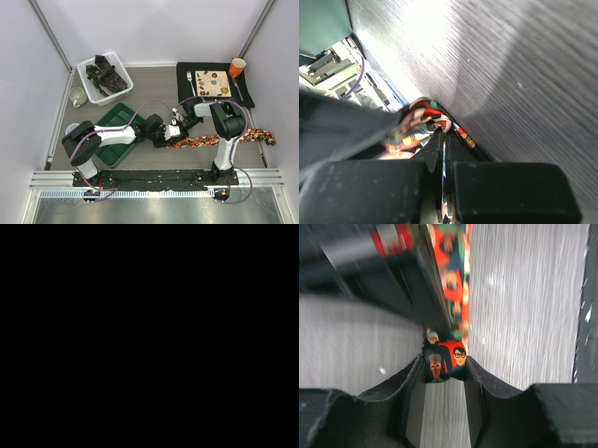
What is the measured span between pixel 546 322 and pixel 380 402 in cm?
17.9

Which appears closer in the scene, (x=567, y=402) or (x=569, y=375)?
(x=567, y=402)

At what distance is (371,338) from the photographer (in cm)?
17.8

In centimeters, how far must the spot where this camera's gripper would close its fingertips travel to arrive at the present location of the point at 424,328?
3.4

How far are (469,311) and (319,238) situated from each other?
124mm

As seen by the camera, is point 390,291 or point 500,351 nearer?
point 390,291

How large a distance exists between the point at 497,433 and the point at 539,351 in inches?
5.65

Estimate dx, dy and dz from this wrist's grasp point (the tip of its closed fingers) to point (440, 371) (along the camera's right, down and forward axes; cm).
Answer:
(-0.2, 0.6, -2.0)

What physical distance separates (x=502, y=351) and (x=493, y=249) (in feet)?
0.326

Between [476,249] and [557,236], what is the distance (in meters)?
0.081

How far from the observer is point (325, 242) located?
91 mm

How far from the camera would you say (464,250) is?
0.157m

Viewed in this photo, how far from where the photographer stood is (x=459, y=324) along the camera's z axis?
16.3 cm

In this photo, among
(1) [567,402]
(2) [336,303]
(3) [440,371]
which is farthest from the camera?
(2) [336,303]

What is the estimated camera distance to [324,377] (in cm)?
17.8

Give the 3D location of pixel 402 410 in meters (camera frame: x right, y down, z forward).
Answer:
(-0.018, 0.028, 0.069)

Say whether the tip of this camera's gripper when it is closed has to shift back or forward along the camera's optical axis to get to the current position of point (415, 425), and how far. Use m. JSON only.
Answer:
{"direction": "back", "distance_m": 0.053}

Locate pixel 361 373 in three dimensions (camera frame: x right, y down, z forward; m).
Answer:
(-0.086, 0.035, 0.178)

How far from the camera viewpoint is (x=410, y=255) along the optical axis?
104mm

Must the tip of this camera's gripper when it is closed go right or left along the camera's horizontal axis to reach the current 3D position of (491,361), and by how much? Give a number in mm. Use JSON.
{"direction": "right", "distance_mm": 46}

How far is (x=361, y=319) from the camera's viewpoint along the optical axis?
0.580ft

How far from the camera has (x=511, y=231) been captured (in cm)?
17.7

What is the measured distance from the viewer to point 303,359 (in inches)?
6.96

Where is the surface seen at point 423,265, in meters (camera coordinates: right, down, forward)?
(-0.015, -0.043, 0.110)

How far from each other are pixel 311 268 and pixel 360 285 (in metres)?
0.029

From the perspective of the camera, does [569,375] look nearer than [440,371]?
No

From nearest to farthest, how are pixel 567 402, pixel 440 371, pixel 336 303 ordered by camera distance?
1. pixel 567 402
2. pixel 440 371
3. pixel 336 303
